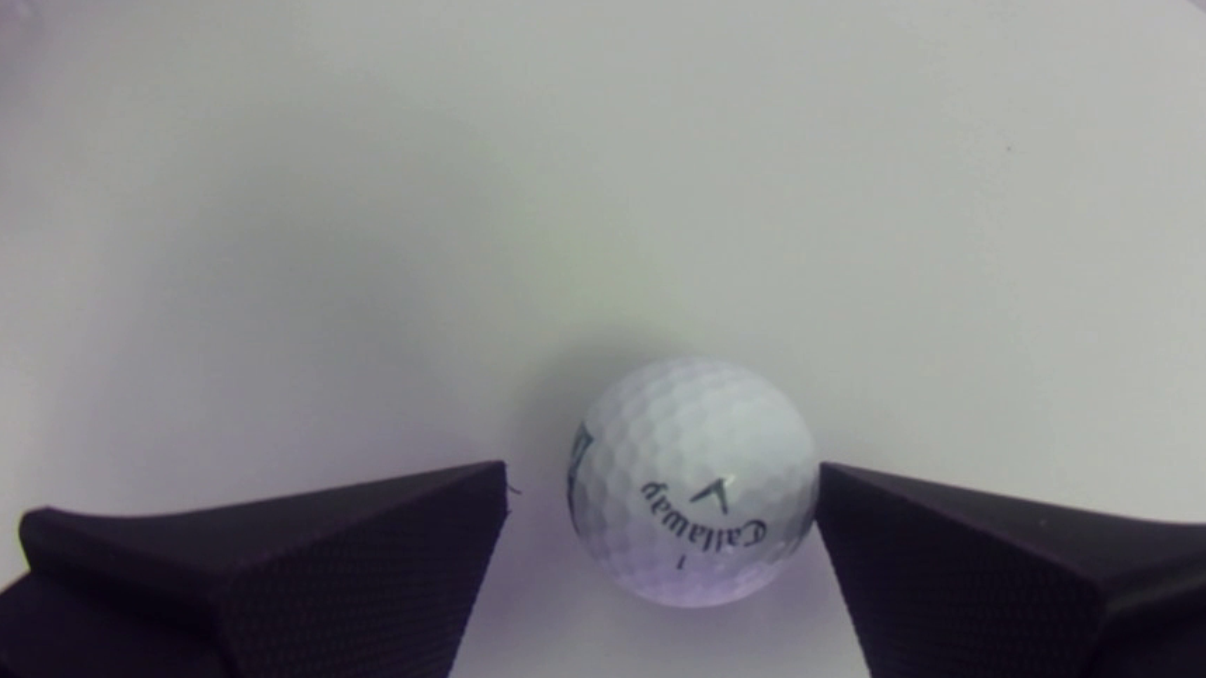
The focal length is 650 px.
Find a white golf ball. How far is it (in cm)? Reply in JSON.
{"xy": [697, 452], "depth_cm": 10.3}
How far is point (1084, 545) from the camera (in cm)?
5.5
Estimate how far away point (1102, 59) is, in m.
0.184
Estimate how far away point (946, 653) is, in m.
0.070
